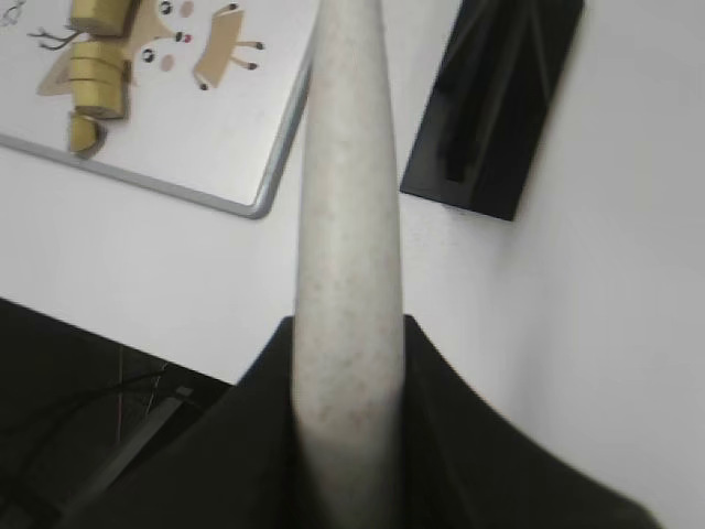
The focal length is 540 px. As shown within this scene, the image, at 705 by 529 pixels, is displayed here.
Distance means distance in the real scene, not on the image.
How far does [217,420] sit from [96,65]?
14.62 inches

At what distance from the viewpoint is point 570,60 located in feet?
1.18

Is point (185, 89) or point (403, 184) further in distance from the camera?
point (185, 89)

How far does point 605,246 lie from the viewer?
0.34m

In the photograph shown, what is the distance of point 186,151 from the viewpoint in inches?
15.61

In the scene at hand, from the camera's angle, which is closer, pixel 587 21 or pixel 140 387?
pixel 587 21

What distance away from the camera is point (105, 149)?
0.41 m

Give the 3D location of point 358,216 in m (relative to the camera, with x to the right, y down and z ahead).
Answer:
(0.001, -0.005, 0.091)

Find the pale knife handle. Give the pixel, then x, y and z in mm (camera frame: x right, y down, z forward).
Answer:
(344,198), at (-2, -8, 91)

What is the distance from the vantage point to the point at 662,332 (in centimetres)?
33.2

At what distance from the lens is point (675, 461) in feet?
1.06

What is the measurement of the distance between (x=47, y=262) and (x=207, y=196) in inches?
5.44

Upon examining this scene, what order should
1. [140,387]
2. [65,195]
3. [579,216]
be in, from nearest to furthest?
1. [579,216]
2. [65,195]
3. [140,387]

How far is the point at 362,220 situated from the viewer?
0.09m

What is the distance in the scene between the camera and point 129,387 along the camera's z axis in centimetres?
108.5

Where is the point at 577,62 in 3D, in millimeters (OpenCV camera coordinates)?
(146, -119, 357)

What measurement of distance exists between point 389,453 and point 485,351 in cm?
27.5

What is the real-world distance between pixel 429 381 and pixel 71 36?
44.6 cm
